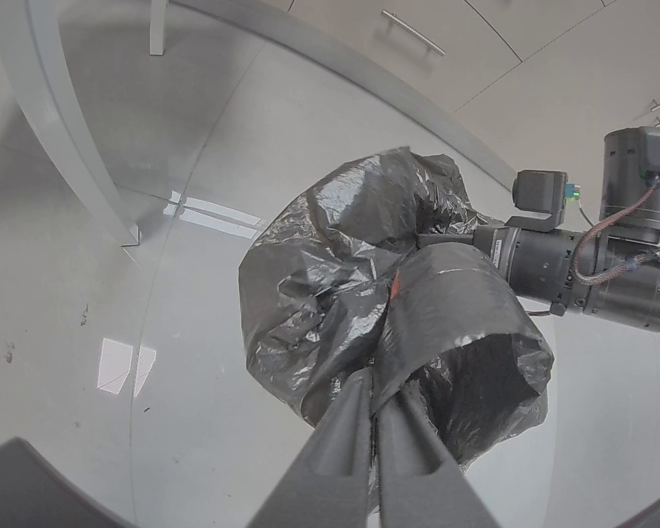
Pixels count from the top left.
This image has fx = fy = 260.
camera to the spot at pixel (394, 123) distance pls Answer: 60.8 cm.
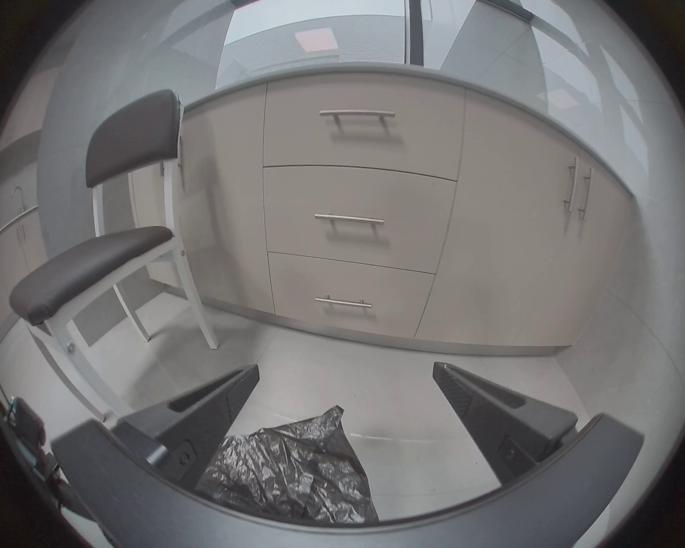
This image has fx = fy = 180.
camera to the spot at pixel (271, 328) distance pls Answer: 69.0 cm.
